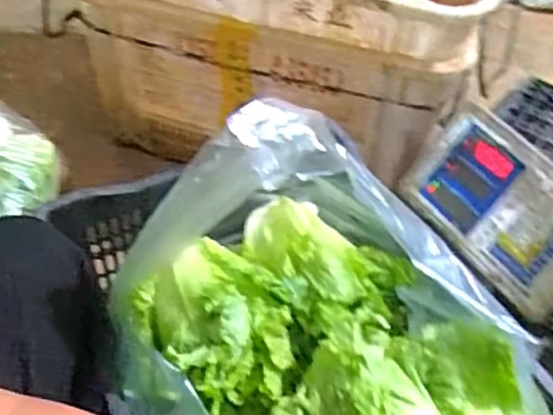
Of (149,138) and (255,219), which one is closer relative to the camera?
(255,219)

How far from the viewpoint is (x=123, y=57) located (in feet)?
3.676

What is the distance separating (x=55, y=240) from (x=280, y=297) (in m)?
0.222

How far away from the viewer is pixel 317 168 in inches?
19.78

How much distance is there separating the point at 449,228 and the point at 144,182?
37.0 cm

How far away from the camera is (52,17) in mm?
1158

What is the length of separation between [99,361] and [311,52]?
0.557 m

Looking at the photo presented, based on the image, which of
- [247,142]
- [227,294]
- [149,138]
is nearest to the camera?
[247,142]

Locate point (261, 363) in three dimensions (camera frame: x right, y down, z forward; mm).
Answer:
(-13, 150, 634)

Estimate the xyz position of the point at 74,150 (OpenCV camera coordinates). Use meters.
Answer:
(-0.394, -0.112, 1.315)

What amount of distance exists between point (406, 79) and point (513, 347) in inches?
19.31

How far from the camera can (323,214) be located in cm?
81.6

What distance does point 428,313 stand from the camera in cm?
69.1

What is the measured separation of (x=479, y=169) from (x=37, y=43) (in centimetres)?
85.3

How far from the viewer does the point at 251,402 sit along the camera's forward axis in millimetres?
660

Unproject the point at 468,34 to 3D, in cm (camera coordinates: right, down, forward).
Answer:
(27.3, -24.5, 91.9)

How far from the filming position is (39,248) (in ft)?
1.963

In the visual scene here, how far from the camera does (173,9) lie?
1.016m

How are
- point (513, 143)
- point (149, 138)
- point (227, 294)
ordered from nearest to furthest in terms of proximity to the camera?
point (227, 294) → point (513, 143) → point (149, 138)

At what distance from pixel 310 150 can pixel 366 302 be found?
240 mm

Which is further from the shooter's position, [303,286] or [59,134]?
[59,134]

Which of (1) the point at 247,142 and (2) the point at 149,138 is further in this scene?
(2) the point at 149,138

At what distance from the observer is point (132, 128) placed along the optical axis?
124.6 centimetres
